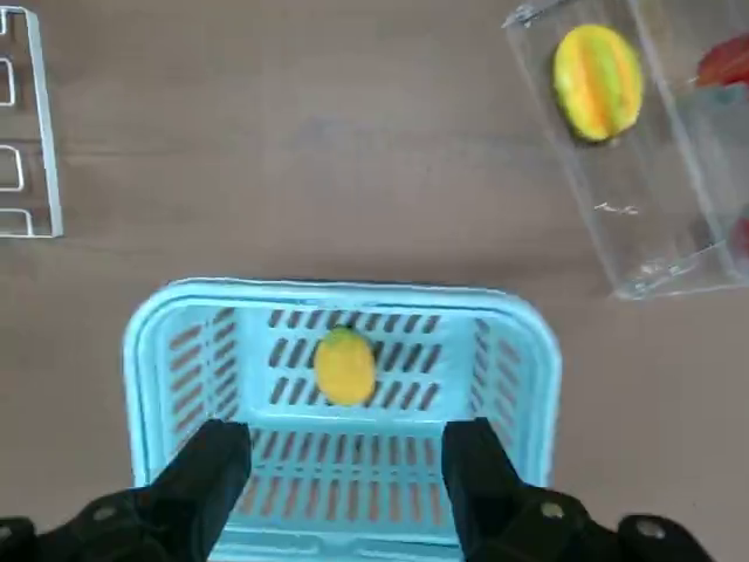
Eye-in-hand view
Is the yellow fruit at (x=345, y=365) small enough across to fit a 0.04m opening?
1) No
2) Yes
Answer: 1
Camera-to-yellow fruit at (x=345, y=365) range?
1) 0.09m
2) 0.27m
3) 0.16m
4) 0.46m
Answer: 4
